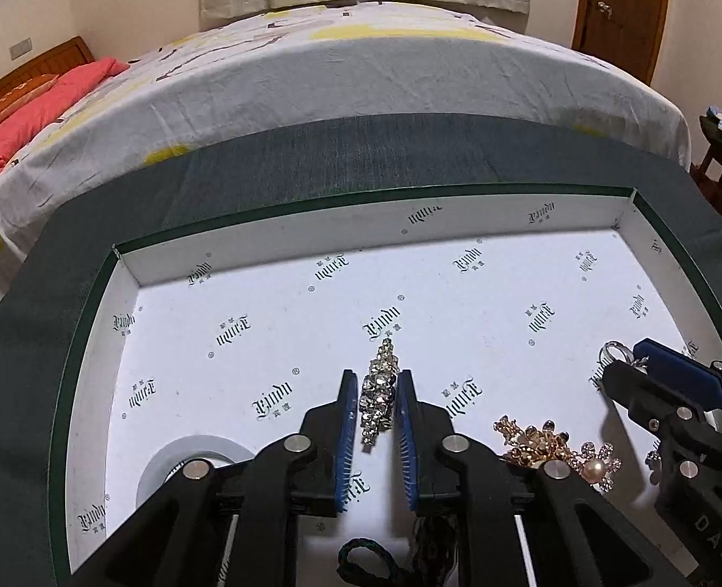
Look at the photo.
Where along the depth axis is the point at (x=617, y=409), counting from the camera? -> 11.0cm
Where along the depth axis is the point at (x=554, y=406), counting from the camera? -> 11.7cm
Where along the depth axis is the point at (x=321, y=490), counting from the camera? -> 6.2cm
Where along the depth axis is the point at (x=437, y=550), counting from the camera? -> 8.1cm
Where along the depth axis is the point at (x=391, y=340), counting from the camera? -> 14.3cm
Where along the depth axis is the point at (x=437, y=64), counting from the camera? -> 30.1cm
